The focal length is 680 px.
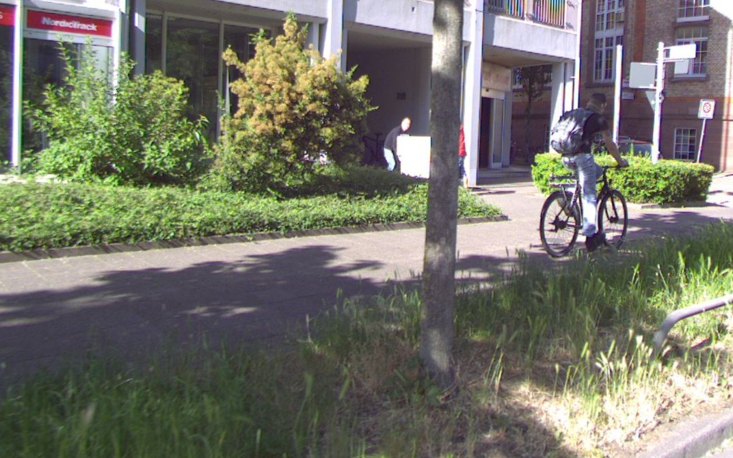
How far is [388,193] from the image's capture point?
929cm

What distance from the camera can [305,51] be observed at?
9035 mm

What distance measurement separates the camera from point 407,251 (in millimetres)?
7143

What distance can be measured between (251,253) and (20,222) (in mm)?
2068

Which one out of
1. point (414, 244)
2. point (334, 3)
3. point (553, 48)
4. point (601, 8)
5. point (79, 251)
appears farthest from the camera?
point (601, 8)

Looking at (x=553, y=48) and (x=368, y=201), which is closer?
(x=368, y=201)

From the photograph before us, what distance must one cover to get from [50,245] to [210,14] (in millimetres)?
8009

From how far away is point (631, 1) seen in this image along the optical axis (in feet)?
119

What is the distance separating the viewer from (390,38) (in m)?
15.6

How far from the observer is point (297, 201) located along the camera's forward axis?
26.6 feet

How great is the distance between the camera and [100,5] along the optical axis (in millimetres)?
10264

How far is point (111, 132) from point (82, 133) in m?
0.32

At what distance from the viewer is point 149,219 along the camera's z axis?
6798mm

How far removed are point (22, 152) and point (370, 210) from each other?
5039 millimetres

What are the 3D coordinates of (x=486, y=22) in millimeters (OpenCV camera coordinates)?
(2851, -4697, 15617)

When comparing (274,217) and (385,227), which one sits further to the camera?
(385,227)

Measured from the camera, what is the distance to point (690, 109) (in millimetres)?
29336

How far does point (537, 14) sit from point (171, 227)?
13.0 metres

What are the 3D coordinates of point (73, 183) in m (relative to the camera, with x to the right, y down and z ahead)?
(-3.07, -0.47, 7.19)

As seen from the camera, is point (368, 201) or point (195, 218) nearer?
point (195, 218)

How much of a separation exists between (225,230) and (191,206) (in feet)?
1.62

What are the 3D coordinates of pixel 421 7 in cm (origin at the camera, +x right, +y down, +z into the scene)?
(119, -461, 1426)

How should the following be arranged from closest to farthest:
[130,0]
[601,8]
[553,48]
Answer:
[130,0] < [553,48] < [601,8]
